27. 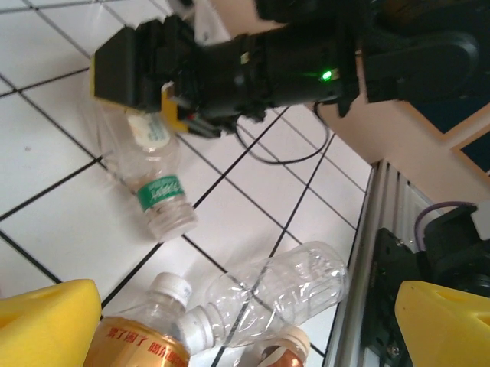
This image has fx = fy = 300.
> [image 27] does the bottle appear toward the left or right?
left
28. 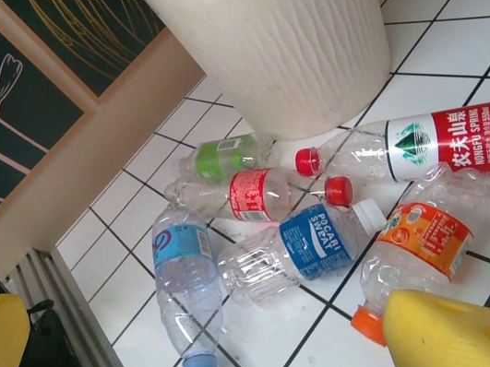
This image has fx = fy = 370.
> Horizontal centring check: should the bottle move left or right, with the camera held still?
left
